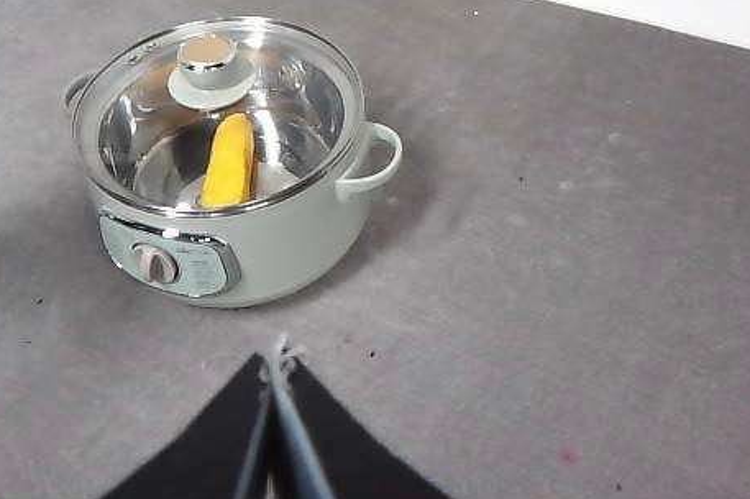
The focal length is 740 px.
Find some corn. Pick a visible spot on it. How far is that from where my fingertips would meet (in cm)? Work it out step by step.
Where the fingertips would meet: at (286, 405), depth ≈ 12.3 cm
Corn: at (230, 161), depth ≈ 63.8 cm
Ahead = object depth - fingertip depth = 63.8 - 12.3 = 51.5 cm
Right of the fingertips ≈ -4.4 cm
Down from the fingertips ≈ -8.7 cm
Straight-line distance = √(ahead² + right² + down²) = √(51.5² + (-4.4)² + (-8.7)²) = 52.4 cm
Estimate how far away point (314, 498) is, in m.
0.088
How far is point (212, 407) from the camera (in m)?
0.105
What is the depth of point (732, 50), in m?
0.775
